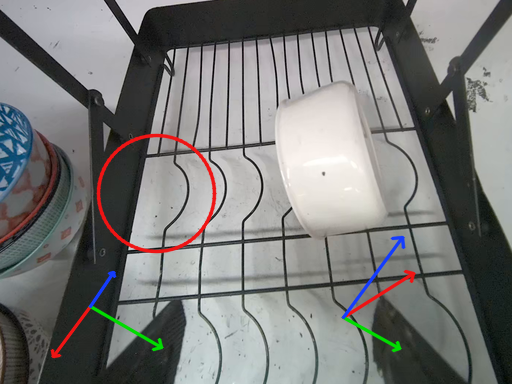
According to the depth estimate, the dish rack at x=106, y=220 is 8 in from the camera.
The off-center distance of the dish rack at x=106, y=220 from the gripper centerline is 5 in to the left.
